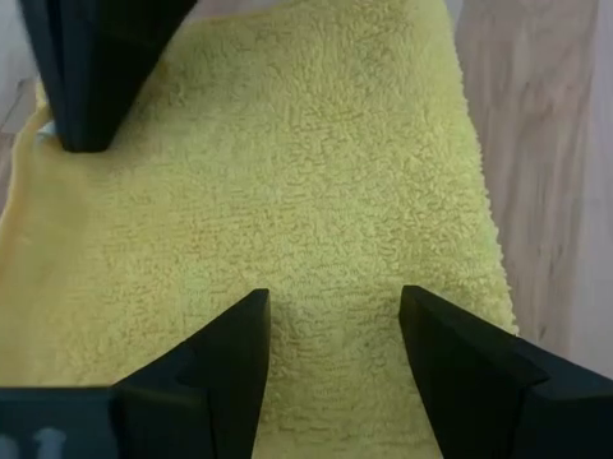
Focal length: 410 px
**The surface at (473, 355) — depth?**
7.0 centimetres

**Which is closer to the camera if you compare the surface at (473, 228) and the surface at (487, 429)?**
the surface at (487, 429)

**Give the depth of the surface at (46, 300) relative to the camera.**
12.1 centimetres

